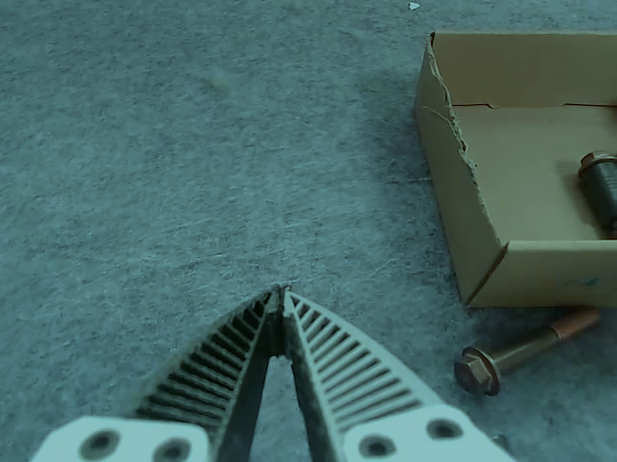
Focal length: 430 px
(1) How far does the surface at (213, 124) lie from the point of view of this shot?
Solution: 11 inches
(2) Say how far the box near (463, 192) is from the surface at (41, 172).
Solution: 9 inches
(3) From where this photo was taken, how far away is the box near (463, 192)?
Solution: 8 inches
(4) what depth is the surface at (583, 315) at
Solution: 8 inches
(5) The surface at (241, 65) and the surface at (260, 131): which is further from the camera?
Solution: the surface at (241, 65)
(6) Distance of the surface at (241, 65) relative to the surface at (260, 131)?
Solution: 3 inches
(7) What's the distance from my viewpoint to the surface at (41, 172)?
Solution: 10 inches
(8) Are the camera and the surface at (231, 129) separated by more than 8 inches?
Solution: yes
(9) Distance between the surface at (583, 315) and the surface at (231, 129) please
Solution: 9 inches
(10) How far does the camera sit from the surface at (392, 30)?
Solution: 14 inches
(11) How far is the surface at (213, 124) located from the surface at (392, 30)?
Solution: 7 inches
